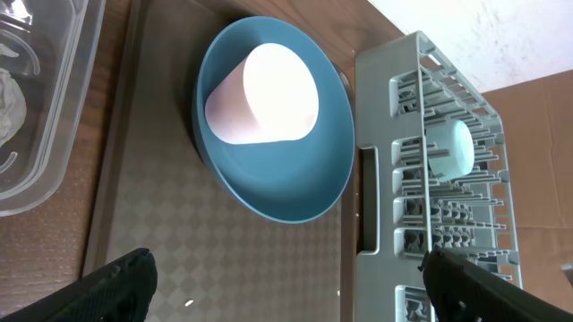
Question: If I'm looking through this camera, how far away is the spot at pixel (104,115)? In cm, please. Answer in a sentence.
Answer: From the lens, the spot at pixel (104,115) is about 21.9 centimeters away.

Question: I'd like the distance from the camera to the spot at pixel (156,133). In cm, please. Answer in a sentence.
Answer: In this image, the depth of the spot at pixel (156,133) is roughly 24.3 centimeters.

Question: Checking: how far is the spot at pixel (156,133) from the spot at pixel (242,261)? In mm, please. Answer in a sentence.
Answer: The distance separating the spot at pixel (156,133) and the spot at pixel (242,261) is roughly 143 millimeters.

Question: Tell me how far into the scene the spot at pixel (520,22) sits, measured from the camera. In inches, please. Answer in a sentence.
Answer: From the lens, the spot at pixel (520,22) is about 23.3 inches away.

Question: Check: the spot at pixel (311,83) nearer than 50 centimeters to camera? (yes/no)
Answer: Yes

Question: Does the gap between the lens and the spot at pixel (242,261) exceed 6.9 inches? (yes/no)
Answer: Yes

